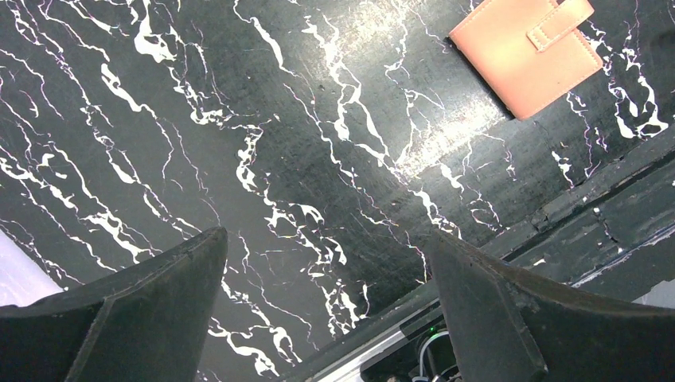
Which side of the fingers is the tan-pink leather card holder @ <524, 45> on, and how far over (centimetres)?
right by 16.6 centimetres
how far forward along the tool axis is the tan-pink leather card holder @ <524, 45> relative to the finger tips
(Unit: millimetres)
201 millimetres
